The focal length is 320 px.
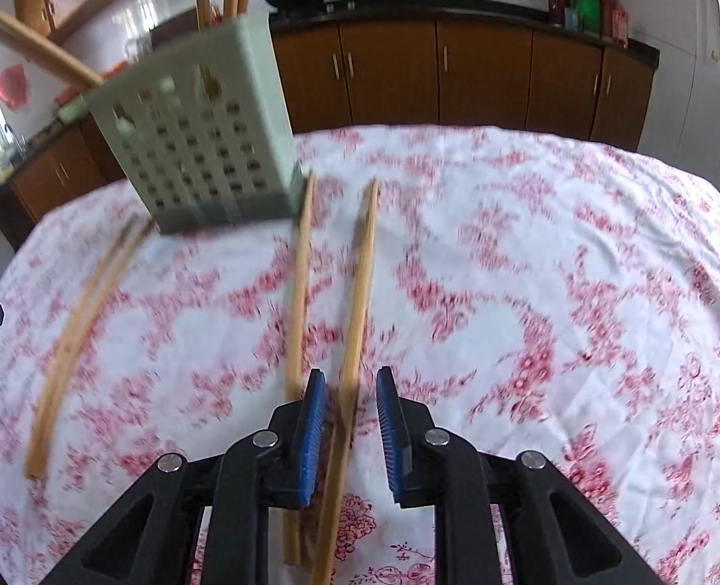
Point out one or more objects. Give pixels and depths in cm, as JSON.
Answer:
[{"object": "holder", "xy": [206, 144], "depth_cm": 16.4}]

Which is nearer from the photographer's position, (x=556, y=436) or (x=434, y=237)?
(x=556, y=436)

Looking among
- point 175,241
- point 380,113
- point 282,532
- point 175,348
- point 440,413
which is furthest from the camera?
point 380,113

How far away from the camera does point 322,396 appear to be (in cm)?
10.7

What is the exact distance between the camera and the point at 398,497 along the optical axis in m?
0.066

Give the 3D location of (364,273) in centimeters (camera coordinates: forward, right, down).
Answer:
(16.7, 0.2, -1.0)

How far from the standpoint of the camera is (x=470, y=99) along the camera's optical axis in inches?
42.55

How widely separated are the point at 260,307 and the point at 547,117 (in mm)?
1500

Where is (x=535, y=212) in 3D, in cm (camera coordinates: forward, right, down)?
(19.6, 12.5, -5.7)

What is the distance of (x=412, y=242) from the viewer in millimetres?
184

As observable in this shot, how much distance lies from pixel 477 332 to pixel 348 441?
0.076 metres

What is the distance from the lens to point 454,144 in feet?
0.868

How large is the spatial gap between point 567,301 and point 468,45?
1258 millimetres

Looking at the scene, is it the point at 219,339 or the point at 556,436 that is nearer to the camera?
the point at 556,436

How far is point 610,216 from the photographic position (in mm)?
189

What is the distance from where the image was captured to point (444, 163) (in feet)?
0.798

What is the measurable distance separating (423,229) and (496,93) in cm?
127.3

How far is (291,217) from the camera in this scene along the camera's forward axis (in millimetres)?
212
